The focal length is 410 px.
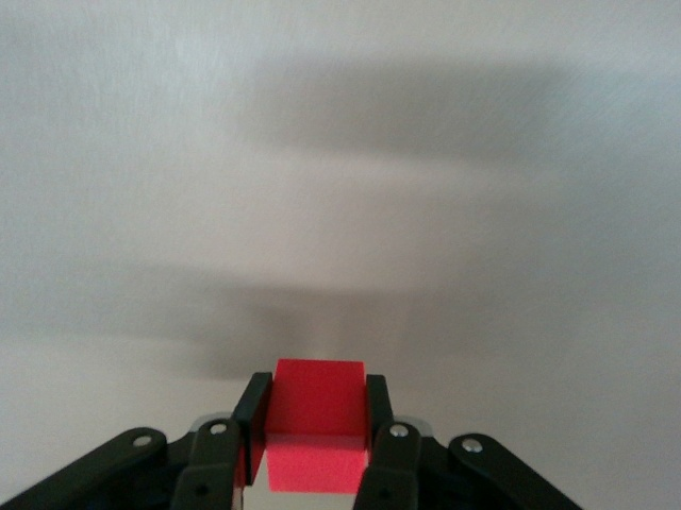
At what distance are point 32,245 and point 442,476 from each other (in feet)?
0.646

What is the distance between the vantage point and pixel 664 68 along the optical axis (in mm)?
159

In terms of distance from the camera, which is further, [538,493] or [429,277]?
[429,277]

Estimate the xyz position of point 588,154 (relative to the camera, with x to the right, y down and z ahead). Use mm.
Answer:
(102, -44, 171)

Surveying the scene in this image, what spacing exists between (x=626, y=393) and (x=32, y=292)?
306 mm

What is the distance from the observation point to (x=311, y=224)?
18.4 centimetres

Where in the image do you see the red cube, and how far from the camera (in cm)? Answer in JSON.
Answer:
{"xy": [316, 438], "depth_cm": 12.9}

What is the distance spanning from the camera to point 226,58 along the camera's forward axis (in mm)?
158

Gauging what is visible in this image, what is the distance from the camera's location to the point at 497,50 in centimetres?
15.6

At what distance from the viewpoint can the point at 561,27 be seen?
0.502 ft

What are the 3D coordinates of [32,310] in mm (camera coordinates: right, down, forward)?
(-152, 25, 200)

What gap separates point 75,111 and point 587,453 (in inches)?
12.16

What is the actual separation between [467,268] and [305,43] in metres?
0.118

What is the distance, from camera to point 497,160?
0.172m

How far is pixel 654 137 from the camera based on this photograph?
0.552ft

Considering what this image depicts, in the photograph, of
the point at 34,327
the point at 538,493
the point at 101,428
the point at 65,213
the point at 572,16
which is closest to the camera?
the point at 538,493

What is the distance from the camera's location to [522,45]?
155mm

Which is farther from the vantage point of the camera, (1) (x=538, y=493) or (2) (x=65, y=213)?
(2) (x=65, y=213)
